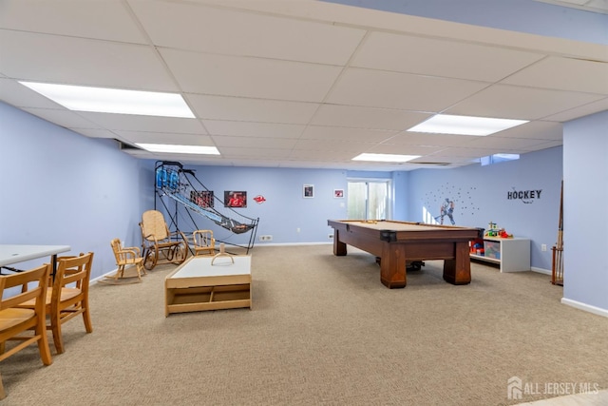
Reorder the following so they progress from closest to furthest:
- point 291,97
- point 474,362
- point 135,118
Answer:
1. point 474,362
2. point 291,97
3. point 135,118

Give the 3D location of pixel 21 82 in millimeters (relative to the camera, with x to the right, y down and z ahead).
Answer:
(-2455, -1048, 2223)

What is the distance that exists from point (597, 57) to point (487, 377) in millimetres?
2400

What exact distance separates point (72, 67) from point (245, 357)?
2.65m

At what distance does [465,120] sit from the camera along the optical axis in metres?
3.28

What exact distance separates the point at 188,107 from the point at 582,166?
4660 mm

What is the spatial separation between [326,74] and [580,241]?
143 inches

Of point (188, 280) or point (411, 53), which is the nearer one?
point (411, 53)

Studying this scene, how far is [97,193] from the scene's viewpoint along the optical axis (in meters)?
4.18

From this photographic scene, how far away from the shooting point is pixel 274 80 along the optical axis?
220cm

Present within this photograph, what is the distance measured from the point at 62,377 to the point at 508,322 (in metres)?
3.99

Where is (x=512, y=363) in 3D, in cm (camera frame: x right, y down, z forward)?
(163, 125, 200)

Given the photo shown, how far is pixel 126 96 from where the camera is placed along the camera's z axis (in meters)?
2.62

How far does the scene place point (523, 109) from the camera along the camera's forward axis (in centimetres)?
281

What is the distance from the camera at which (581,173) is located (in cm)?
305

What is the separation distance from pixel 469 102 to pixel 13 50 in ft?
12.4

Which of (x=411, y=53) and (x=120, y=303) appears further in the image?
(x=120, y=303)

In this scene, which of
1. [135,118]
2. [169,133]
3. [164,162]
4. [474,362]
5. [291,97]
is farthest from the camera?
[164,162]

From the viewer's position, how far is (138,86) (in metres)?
2.30

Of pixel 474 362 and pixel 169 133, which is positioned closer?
pixel 474 362

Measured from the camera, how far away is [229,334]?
244 cm

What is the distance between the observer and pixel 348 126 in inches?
139

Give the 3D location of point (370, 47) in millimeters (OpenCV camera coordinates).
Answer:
(451, -1049, 1723)
